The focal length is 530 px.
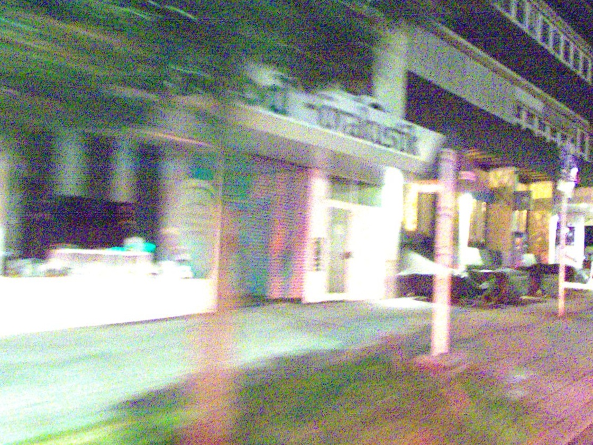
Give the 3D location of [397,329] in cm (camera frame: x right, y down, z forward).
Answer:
(152, 161, 847)

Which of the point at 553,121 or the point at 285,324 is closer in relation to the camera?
the point at 285,324

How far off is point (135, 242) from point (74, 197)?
1.27 meters

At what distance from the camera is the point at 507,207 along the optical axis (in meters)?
19.4

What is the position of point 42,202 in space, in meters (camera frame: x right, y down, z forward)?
(-3.86, -0.29, 7.54)

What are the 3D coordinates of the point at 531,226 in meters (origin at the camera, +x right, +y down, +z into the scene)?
(9.15, 0.19, 22.58)

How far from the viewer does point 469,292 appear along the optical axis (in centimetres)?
1298

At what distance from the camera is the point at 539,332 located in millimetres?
9436

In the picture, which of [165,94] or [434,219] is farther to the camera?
[434,219]

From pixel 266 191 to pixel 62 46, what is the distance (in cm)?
1076

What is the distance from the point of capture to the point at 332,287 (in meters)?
11.8

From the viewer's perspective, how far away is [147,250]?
8952mm

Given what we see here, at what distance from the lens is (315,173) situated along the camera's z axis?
11.4 meters

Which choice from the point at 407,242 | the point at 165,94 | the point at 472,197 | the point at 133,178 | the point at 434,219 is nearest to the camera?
the point at 165,94

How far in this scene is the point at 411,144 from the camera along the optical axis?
1098cm

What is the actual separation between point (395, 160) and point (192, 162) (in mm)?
4176

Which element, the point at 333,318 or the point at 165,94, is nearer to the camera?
the point at 165,94

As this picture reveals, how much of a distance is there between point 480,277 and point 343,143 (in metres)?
6.39

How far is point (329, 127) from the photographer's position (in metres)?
8.98

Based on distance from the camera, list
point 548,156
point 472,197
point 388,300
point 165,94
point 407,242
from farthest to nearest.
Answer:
1. point 548,156
2. point 472,197
3. point 407,242
4. point 388,300
5. point 165,94

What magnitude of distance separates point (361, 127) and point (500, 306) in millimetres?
5876

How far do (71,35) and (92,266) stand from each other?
271 inches

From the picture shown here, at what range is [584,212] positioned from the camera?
25.0 m
